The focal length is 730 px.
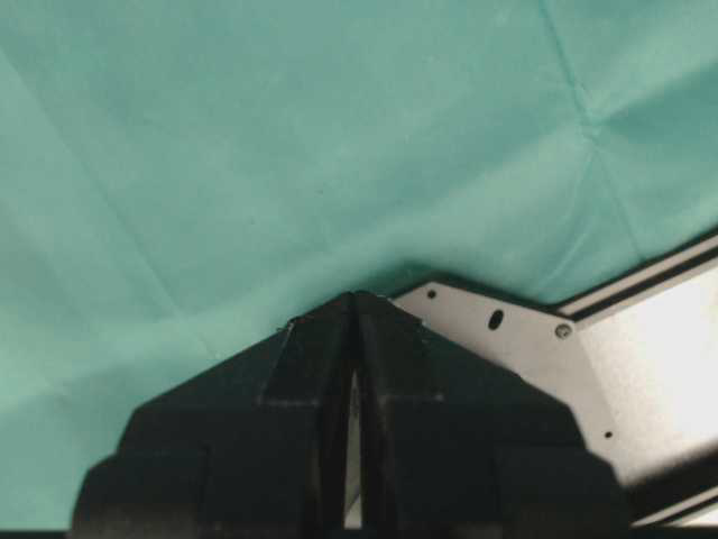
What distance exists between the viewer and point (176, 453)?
0.08m

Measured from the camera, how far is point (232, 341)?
0.493 ft

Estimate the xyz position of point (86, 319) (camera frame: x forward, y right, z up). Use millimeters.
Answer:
(147, -54, -8)

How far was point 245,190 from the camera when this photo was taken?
0.454 ft

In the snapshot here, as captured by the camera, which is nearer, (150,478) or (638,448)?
(150,478)

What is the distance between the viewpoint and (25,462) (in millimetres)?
158

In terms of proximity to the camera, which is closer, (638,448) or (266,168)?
(266,168)

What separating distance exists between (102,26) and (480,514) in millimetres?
103

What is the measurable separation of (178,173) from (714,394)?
0.389 ft

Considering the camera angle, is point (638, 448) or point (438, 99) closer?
point (438, 99)

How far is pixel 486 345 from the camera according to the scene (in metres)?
0.15

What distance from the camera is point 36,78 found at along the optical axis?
129 mm

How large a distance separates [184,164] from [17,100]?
0.101 feet

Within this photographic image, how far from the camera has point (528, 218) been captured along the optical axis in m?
0.14

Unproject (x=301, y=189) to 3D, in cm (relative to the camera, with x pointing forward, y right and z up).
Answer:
(13.9, -1.0, 1.7)

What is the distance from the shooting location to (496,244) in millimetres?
145

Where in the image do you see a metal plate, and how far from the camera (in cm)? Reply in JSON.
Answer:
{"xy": [505, 326], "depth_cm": 14.4}

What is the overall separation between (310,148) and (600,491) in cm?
8.3
